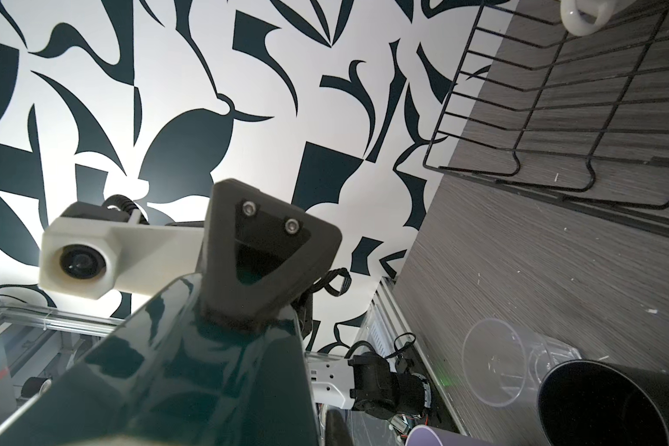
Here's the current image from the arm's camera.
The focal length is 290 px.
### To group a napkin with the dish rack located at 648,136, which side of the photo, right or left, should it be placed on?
Right

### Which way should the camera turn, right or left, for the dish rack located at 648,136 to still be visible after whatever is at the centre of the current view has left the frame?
Right

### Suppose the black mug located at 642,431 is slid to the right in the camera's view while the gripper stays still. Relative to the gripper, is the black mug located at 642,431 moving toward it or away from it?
Away from it

